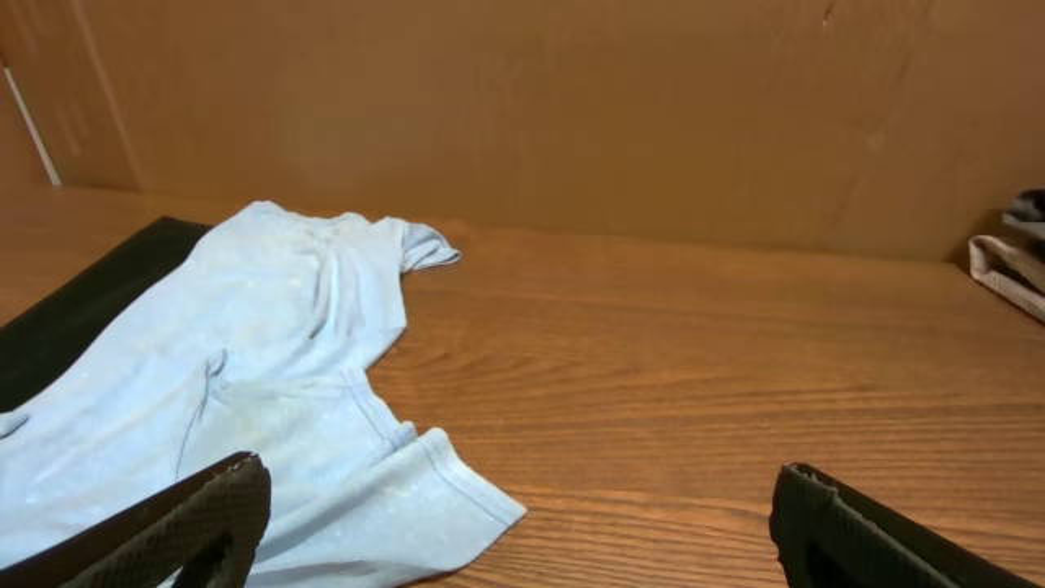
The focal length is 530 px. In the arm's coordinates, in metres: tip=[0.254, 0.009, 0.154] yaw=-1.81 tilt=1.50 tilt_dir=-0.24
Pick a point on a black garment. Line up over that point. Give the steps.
Black garment: pixel (53, 332)
Where the gripper would land: below the picture
Gap right in the picture ≈ -0.312 m
Gap up in the picture ≈ 0.233 m
Picture right, in the arm's axes = (cos(yaw), sin(yaw)) = (cos(-1.81), sin(-1.81)) = (-0.237, -0.972)
Picture up, in the arm's axes = (-sin(yaw), cos(yaw)) = (0.972, -0.237)
Move = gap right × picture right + gap up × picture up = -0.312 × (-0.237, -0.972) + 0.233 × (0.972, -0.237) = (0.300, 0.248) m
New position = tip + move = (0.254, 0.009) + (0.300, 0.248) = (0.554, 0.257) m
Length of the move = √(0.300² + 0.248²) = 0.389 m
Lined up to begin with (within 0.02 m)? 0.389 ≥ 0.02, so no
